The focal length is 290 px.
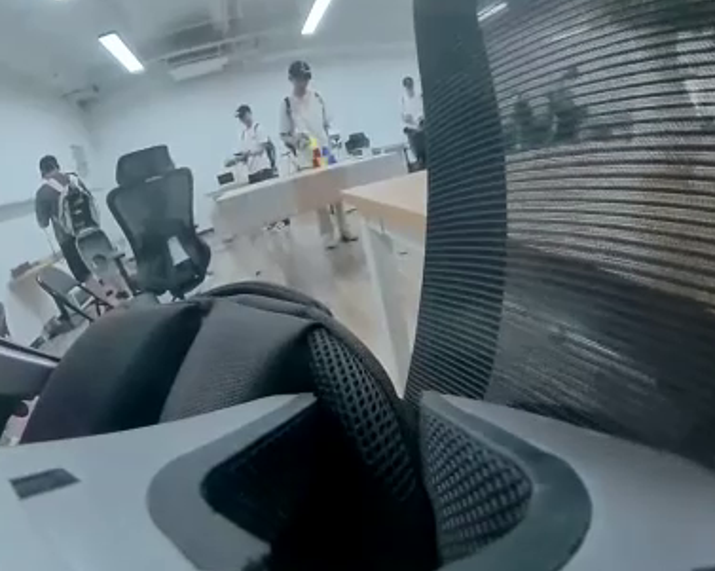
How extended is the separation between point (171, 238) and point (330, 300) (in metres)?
1.03

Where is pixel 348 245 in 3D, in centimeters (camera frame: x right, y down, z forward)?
(-9.0, -37.3, 266.1)

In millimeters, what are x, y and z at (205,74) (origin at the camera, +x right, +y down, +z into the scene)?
(-2613, -3481, 3738)

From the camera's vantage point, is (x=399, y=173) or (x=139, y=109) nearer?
(x=399, y=173)

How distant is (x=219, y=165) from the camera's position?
444.4 centimetres

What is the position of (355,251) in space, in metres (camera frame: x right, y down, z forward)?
(-0.017, -0.299, 2.492)

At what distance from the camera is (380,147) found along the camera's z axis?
17.442 ft

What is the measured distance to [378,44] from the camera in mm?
4330

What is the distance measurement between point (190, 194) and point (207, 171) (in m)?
3.58

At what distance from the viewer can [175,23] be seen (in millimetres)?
2691

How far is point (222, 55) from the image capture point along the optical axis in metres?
3.46

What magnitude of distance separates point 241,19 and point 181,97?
165.9 centimetres

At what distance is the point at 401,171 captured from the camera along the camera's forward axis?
186.4 centimetres

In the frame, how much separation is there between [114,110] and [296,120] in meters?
4.02

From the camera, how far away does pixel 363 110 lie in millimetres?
4910

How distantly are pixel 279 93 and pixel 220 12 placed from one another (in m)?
1.71

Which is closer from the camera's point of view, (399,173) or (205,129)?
(399,173)

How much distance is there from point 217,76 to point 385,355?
17.230ft

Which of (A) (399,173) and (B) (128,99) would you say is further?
(B) (128,99)

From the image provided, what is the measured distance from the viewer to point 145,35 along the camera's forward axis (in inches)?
103.51

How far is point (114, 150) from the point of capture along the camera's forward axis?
365.9 centimetres
